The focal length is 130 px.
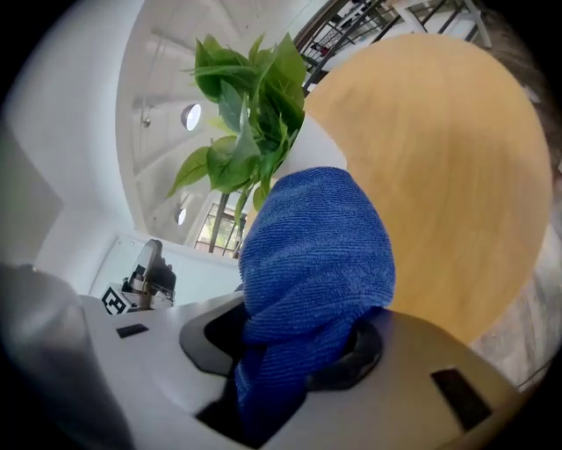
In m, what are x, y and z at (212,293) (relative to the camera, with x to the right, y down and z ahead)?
(-0.888, 0.866, 1.485)

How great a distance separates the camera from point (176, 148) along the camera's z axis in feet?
11.691

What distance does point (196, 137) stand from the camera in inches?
180.19

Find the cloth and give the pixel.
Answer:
(316,255)

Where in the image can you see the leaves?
[246,114]

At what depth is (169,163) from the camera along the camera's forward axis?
353.9cm

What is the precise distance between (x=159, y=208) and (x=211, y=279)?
3986 mm

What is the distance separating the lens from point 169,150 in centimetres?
318.8

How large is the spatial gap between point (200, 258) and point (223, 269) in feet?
1.155

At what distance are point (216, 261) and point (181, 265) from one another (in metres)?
0.482

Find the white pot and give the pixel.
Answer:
(318, 148)

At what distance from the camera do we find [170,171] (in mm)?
3757

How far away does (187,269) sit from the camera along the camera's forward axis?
1.486m

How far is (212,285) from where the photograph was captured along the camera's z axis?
1550mm

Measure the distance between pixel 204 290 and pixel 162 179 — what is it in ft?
13.865

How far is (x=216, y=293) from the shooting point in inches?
59.55

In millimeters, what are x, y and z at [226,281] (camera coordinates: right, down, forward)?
(-749, 773, 1677)

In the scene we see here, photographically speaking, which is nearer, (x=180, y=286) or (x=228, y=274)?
(x=180, y=286)
